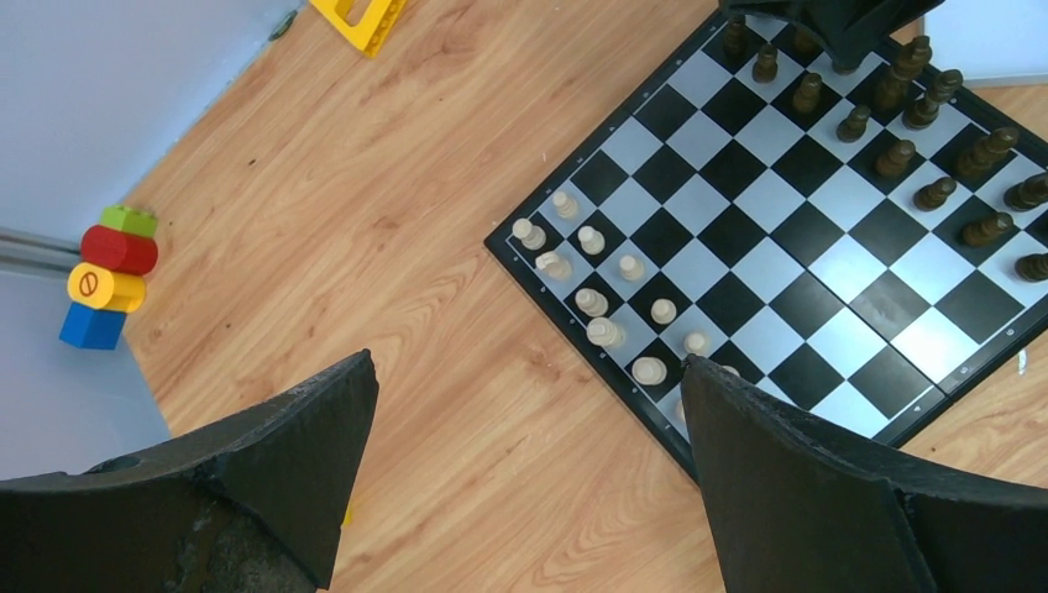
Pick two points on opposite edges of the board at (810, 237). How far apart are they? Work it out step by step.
Actual span ≈ 28.5 cm
Endpoints: (632, 411), (963, 89)
Span in pixels = sqrt((963 - 632)^2 + (411 - 89)^2) = 462 px
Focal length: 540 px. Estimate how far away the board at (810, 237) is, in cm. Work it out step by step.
Depth = focal length * actual span / span in pixels = 540 * 28.5 / 462 = 33.3 cm
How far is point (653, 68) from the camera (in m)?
0.40
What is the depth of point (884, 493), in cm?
6.5
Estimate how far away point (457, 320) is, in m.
0.42
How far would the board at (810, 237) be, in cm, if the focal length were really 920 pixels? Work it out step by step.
Depth = focal length * actual span / span in pixels = 920 * 28.5 / 462 = 56.8 cm
